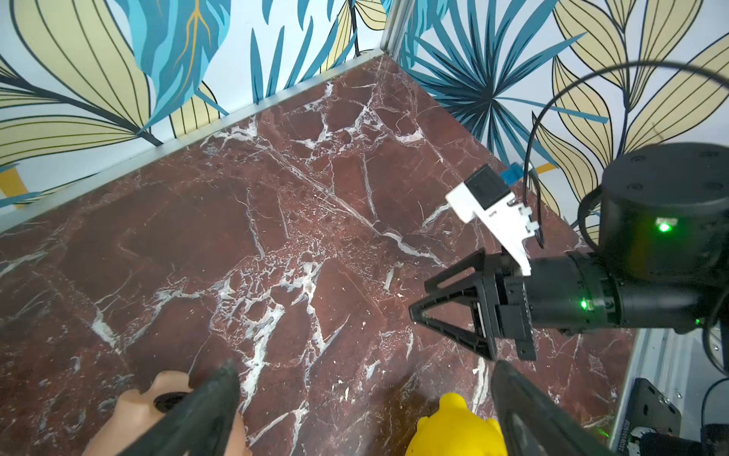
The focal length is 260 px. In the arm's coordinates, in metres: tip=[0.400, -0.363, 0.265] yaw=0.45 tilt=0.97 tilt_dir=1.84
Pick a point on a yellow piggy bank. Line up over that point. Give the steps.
Yellow piggy bank: pixel (458, 430)
Where the gripper would land: (312, 368)
Error right in the image ≈ 0.133 m
Error up in the image ≈ -0.049 m
Image right, in the arm's axes = (cos(yaw), sin(yaw)) = (cos(0.45), sin(0.45)) = (0.900, 0.435)
Image up, in the arm's axes = (-sin(yaw), cos(yaw)) = (-0.435, 0.900)
Move = error right × image right + error up × image up = 0.133 × (0.900, 0.435) + (-0.049) × (-0.435, 0.900) = (0.141, 0.014) m
New position = tip + move = (0.400, -0.363) + (0.141, 0.014) = (0.541, -0.349) m
Length of the move = √(0.141² + 0.014²) = 0.142 m
Lined up already (within 0.02 m)? 0.142 ≥ 0.02, so no
